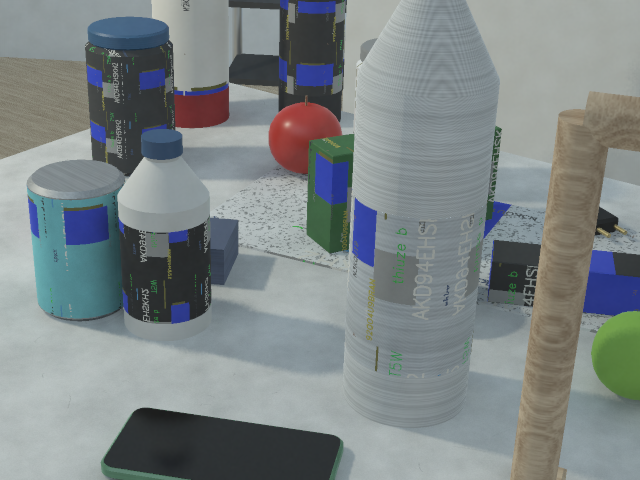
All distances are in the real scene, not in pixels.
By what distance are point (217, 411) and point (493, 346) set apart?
0.23m

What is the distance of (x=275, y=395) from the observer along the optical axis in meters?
0.75

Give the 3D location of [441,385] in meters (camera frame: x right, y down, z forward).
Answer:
(0.081, 0.097, 0.709)

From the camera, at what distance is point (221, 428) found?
69.7 centimetres

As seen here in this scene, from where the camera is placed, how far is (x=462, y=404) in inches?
29.02

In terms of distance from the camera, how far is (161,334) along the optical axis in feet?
2.65

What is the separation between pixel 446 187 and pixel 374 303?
3.72 inches

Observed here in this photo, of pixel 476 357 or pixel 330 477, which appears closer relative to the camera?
pixel 330 477

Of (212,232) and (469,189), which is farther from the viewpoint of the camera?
(212,232)

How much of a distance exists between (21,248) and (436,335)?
1.413ft

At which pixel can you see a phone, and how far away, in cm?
(217, 450), 67.5 cm

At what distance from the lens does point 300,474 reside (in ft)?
2.15

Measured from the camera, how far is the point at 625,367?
2.388 feet

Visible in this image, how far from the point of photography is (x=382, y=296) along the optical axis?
26.82 inches

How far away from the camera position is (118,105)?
106.7cm

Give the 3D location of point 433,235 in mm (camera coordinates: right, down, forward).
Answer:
(70, -3, 656)

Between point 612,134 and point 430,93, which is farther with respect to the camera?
point 430,93

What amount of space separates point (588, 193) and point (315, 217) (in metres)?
0.48

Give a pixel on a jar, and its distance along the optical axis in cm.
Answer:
[128, 86], 105.8 cm
